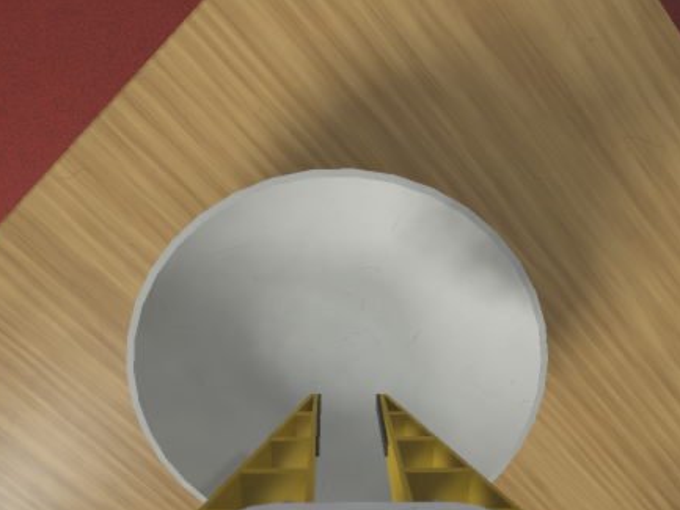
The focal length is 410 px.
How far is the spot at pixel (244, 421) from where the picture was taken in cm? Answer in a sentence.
The photo places the spot at pixel (244, 421) at a depth of 21.4 cm.
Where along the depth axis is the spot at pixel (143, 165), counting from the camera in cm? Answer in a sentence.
The range from the camera to the spot at pixel (143, 165) is 18.9 cm.
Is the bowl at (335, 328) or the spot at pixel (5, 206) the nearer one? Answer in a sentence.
Weighing the bowl at (335, 328) against the spot at pixel (5, 206) for camera distance, the nearer is the bowl at (335, 328).
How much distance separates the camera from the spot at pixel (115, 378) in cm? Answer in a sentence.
The camera sees the spot at pixel (115, 378) at a depth of 21.8 cm.
